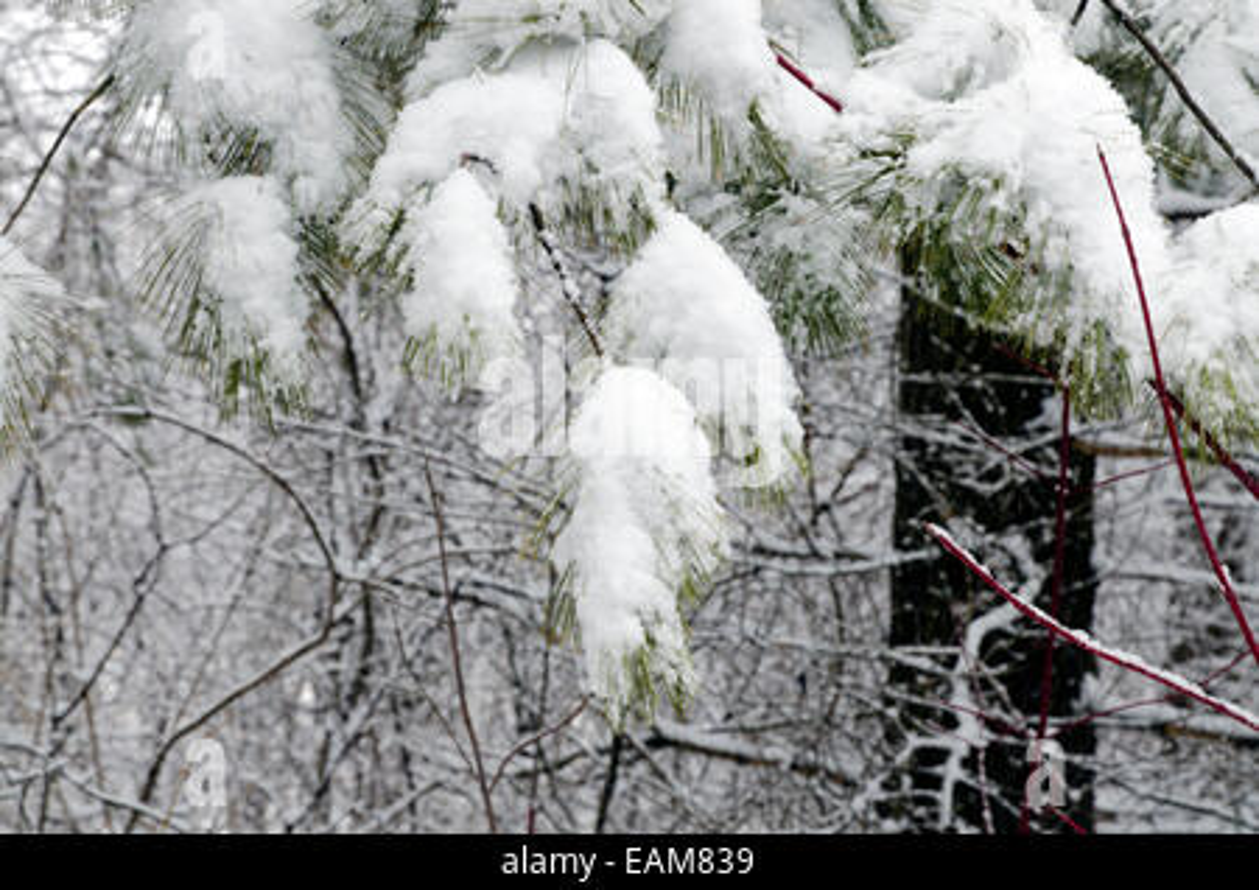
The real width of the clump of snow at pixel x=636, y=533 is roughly 0.11m.
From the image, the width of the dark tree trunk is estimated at 0.35m.
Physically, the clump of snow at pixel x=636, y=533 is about 0.22m in length.
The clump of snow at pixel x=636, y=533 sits 0.97m from the camera.
